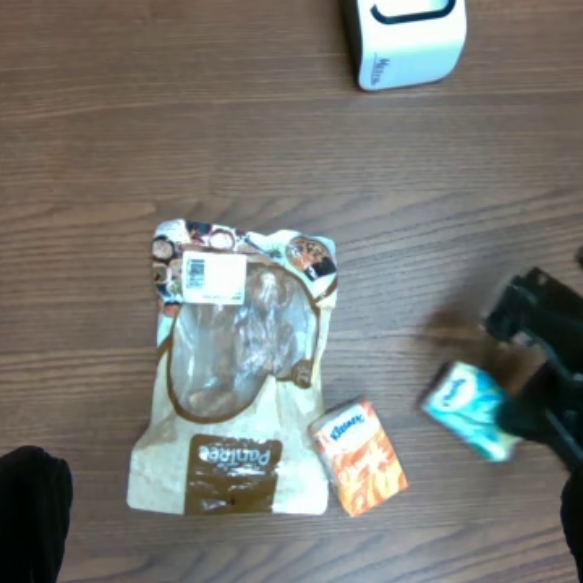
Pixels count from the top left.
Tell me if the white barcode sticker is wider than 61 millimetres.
No
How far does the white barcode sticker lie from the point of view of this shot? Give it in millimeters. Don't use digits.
Four hundred ten millimetres
